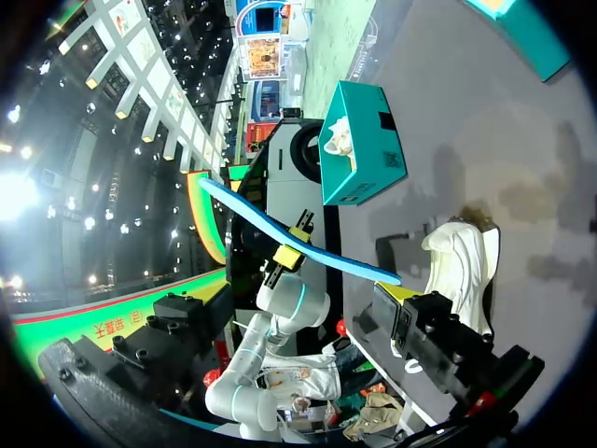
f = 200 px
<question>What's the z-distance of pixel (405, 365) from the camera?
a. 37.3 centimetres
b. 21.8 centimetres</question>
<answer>a</answer>
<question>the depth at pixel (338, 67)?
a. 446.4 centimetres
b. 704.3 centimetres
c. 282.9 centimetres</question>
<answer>c</answer>
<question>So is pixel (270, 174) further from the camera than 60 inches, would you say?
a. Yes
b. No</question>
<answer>a</answer>
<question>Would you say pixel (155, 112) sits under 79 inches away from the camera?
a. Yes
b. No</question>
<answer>b</answer>
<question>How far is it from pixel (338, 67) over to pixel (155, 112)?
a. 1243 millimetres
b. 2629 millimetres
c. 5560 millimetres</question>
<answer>c</answer>
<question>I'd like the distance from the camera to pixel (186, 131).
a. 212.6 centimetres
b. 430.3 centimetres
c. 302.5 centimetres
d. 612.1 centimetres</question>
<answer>d</answer>
